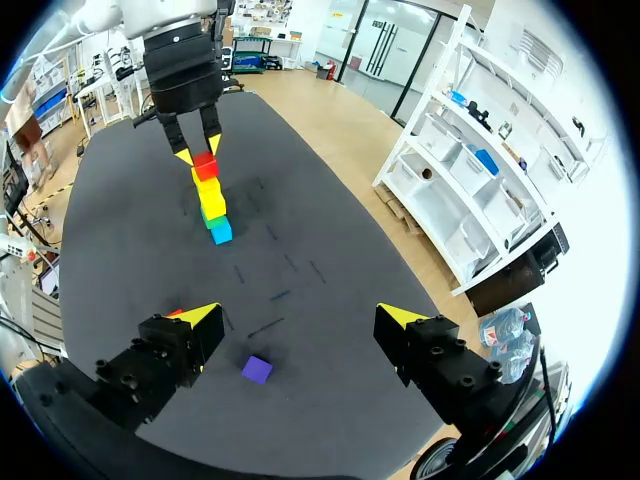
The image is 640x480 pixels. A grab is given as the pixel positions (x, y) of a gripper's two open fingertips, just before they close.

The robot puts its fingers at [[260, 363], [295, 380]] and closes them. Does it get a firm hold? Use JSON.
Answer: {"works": false, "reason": "finger_hits_object"}

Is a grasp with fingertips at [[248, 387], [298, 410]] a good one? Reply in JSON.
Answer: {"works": false, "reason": "misses"}

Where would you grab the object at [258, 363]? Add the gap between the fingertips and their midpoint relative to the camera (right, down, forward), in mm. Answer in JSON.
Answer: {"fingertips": [[239, 359], [274, 377]], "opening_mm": 52, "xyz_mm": [-67, 180, 234]}

